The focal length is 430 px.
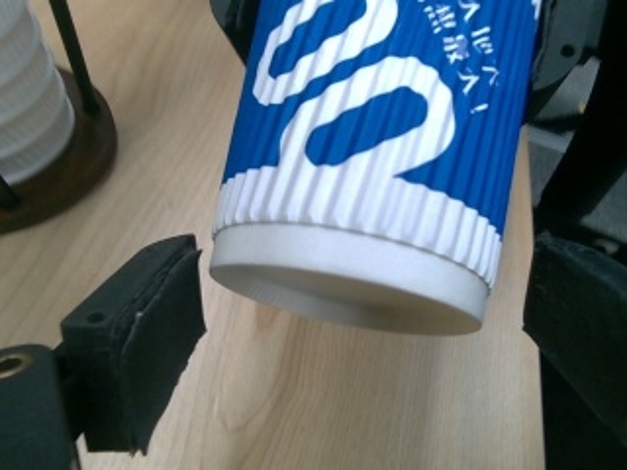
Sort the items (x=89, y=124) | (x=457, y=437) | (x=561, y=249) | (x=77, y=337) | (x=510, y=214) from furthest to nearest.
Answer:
(x=510, y=214) → (x=89, y=124) → (x=457, y=437) → (x=561, y=249) → (x=77, y=337)

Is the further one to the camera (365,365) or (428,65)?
(365,365)

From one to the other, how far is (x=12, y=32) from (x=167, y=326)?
14.2 centimetres

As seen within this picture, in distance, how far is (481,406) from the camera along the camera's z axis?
180 millimetres

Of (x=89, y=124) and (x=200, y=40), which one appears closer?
(x=89, y=124)

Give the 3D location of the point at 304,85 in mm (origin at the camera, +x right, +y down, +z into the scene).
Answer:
(-2, -29, 83)

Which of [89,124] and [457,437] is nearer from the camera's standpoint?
[457,437]

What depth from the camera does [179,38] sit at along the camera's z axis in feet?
0.917

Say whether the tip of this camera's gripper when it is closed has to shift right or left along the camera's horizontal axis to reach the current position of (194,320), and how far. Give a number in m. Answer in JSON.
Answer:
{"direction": "left", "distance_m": 0.037}

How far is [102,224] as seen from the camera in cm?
19.8

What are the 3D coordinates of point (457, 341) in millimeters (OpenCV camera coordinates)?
(66, 49, 194)

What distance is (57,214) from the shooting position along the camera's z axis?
0.196 metres

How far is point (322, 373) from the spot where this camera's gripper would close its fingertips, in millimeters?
81

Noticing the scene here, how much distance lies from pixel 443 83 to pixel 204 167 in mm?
169

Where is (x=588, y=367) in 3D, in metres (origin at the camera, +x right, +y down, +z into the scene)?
(0.051, 0.024, 0.077)

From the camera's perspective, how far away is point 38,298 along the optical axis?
0.175 metres

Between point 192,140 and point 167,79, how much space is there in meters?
0.053

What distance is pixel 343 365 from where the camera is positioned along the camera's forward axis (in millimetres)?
180

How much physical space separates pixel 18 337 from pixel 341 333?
0.129 m

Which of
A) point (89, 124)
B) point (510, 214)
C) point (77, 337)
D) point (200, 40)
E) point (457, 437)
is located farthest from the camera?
point (200, 40)

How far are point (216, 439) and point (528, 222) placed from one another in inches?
7.75

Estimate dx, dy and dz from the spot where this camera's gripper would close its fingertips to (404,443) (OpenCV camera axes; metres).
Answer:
(0.025, 0.075, 0.054)

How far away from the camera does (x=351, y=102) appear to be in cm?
7.7

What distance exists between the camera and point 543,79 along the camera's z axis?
9.9 cm

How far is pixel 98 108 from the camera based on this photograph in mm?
218

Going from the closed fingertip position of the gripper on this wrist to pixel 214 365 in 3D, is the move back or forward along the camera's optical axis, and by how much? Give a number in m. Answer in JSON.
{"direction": "forward", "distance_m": 0.059}
